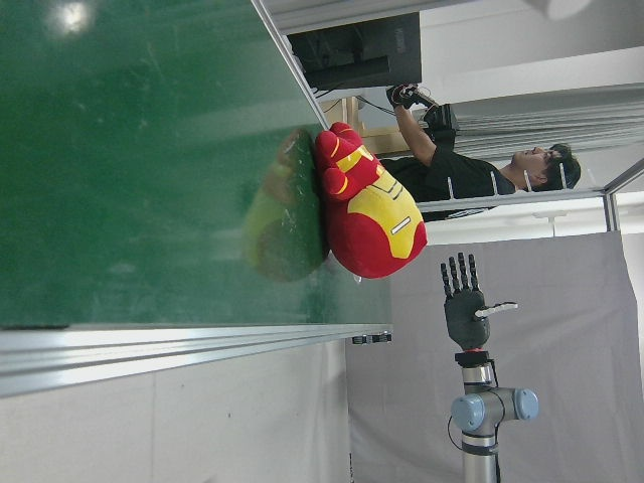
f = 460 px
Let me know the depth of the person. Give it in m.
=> 1.858
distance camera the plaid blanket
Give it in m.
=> Not visible
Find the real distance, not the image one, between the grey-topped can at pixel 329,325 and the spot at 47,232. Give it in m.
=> Can't see any grey-topped can
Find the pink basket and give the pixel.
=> No pink basket in this image
